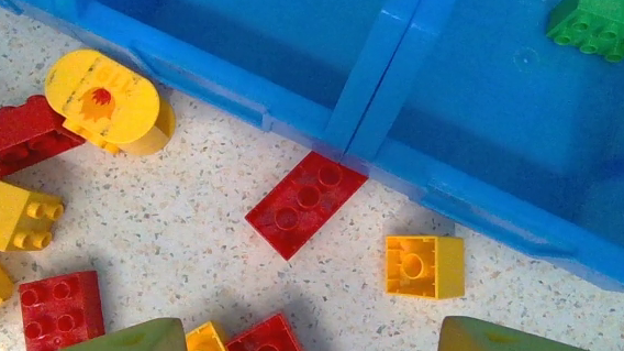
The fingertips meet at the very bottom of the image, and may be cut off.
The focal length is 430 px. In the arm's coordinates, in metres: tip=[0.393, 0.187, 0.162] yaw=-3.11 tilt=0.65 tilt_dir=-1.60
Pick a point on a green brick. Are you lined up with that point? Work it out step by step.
Green brick: pixel (608, 21)
Spot straight below the gripper: (298, 293)
Gap right in the image ~ 0.170 m
Gap up in the image ~ 0.146 m
Image right, in the arm's axes = (cos(yaw), sin(yaw)) = (cos(-3.11), sin(-3.11)) = (-1.000, -0.032)
Image up, in the arm's axes = (-sin(yaw), cos(yaw)) = (0.032, -1.000)
Move = gap right * image right + gap up * image up = 0.170 * (-1.000, -0.032) + 0.146 * (0.032, -1.000) = (-0.165, -0.151) m
New position = tip + move = (0.393, 0.187) + (-0.165, -0.151) = (0.228, 0.036) m
Length of the move = sqrt((-0.165)**2 + (-0.151)**2) = 0.224 m
Lined up (within 0.02 m)? 0.224 >= 0.02, so no
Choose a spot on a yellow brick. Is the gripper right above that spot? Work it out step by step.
Yellow brick: pixel (0, 216)
Spot straight below the gripper: (298, 293)
Gap right in the image ~ -0.148 m
Gap up in the image ~ 0.041 m
Image right, in the arm's axes = (cos(yaw), sin(yaw)) = (cos(-3.11), sin(-3.11)) = (-1.000, -0.032)
Image up, in the arm's axes = (-sin(yaw), cos(yaw)) = (0.032, -1.000)
Move = gap right * image right + gap up * image up = -0.148 * (-1.000, -0.032) + 0.041 * (0.032, -1.000) = (0.149, -0.036) m
New position = tip + move = (0.393, 0.187) + (0.149, -0.036) = (0.542, 0.151) m
Length of the move = sqrt(0.149**2 + (-0.036)**2) = 0.153 m
Lined up (within 0.02 m)? 0.153 >= 0.02, so no
